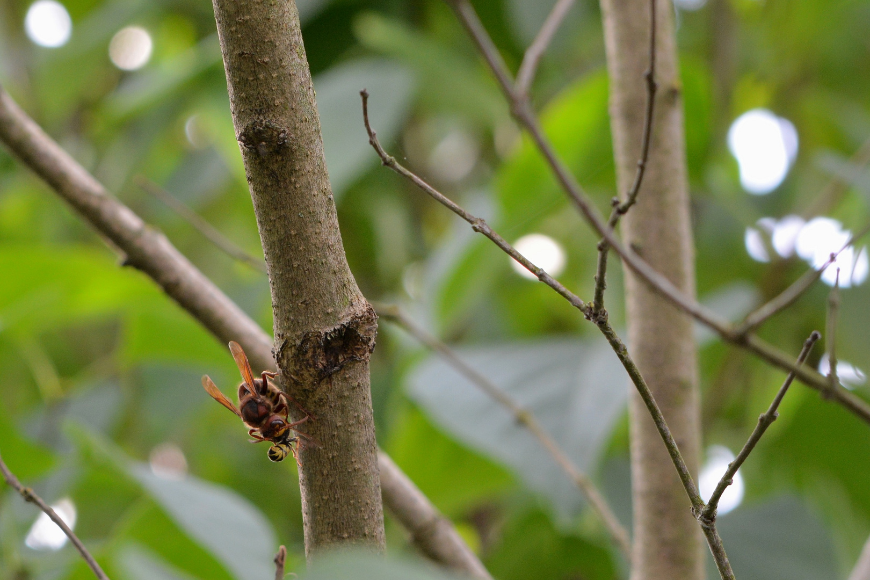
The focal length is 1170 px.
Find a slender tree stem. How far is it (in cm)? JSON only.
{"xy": [572, 299], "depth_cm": 26.7}
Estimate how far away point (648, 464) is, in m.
0.400
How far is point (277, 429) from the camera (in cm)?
30.1
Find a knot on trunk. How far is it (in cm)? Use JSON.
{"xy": [334, 348], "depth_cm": 27.2}
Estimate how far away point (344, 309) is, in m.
0.272
